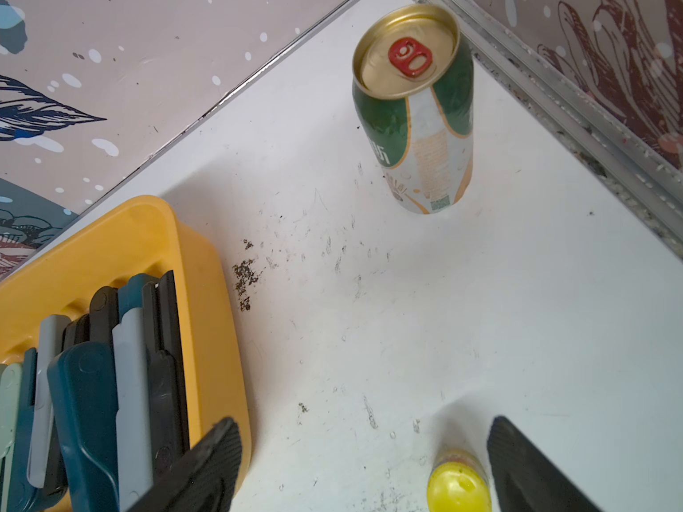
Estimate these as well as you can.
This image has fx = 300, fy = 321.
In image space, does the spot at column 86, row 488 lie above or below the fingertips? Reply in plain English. In the shot, the spot at column 86, row 488 is below the fingertips.
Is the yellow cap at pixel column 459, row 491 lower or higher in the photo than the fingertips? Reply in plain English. In the photo, the yellow cap at pixel column 459, row 491 appears lower than the fingertips.
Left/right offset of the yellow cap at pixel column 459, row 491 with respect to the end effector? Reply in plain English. Roughly 0.049 metres to the right for the yellow cap at pixel column 459, row 491.
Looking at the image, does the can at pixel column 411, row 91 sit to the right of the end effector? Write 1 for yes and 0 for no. 1
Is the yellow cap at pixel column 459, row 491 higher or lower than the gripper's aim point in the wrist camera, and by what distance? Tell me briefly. Target offset 0.084 metres down.
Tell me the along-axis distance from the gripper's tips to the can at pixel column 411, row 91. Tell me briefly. 0.095 metres or so.
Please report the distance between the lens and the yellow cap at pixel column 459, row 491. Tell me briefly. Maybe 0.158 metres.
